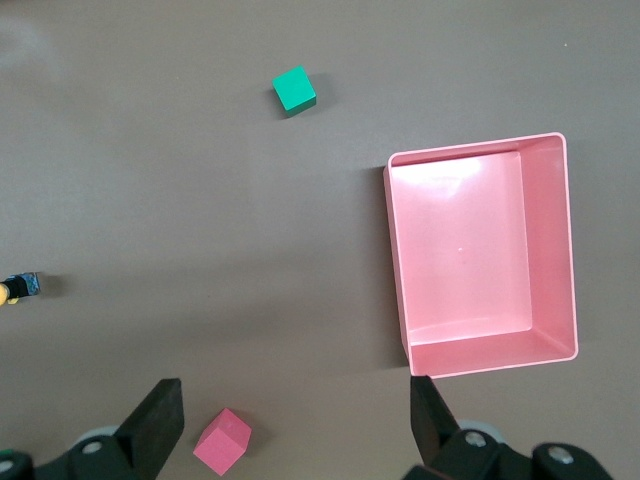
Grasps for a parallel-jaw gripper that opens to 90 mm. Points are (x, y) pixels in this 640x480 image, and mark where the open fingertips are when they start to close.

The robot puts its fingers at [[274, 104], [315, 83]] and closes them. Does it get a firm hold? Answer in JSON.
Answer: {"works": true}

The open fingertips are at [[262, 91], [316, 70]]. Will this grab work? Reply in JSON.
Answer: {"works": true}

